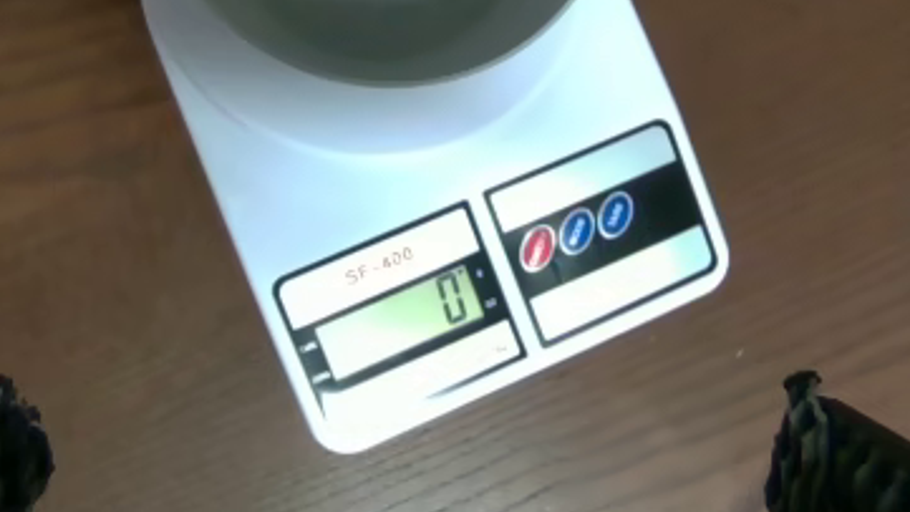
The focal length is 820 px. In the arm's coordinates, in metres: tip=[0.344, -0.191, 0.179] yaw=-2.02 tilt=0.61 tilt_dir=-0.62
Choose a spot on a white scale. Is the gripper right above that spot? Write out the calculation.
White scale: at (472, 215)
Going straight down, the gripper lands at: (348, 336)
Gap right in the picture ≈ 0.039 m
Gap up in the picture ≈ 0.037 m
Picture right, in the arm's axes = (cos(yaw), sin(yaw)) = (cos(-2.02), sin(-2.02)) = (-0.434, -0.901)
Picture up, in the arm's axes = (-sin(yaw), cos(yaw)) = (0.901, -0.434)
Move = gap right × picture right + gap up × picture up = 0.039 × (-0.434, -0.901) + 0.037 × (0.901, -0.434) = (0.016, -0.051) m
New position = tip + move = (0.344, -0.191) + (0.016, -0.051) = (0.360, -0.242) m
Length of the move = √(0.016² + (-0.051)²) = 0.053 m
Lined up (within 0.02 m)? 0.053 ≥ 0.02, so no
